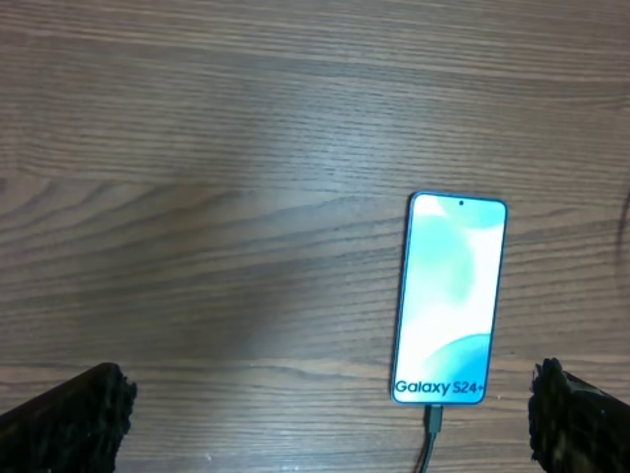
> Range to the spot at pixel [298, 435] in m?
The camera is 0.316 m from the spot at pixel [298, 435].
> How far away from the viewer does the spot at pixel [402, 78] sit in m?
Around 0.302 m.
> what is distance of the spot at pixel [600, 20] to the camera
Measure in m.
0.315 m, roughly.
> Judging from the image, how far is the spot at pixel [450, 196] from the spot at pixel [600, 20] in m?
Roughly 0.184 m.
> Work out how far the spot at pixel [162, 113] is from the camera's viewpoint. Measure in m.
Depth: 0.287 m.
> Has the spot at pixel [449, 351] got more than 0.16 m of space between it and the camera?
Yes
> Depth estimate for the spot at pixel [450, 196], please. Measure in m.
0.305 m from the camera.
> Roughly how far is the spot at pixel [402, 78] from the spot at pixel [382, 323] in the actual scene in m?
Approximately 0.179 m.
